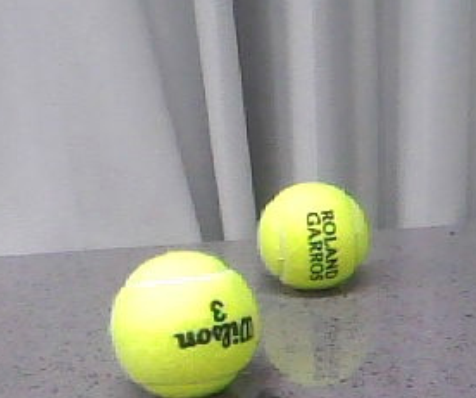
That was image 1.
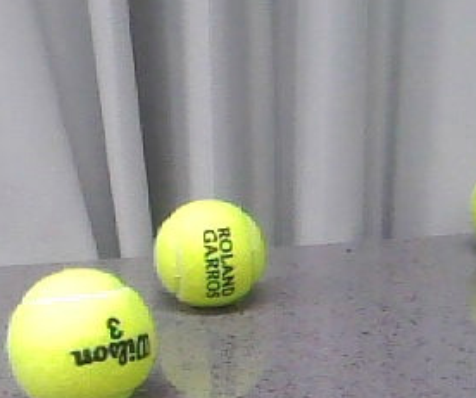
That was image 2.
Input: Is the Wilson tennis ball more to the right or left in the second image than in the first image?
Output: left
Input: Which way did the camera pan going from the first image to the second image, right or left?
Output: right
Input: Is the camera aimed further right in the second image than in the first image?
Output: yes
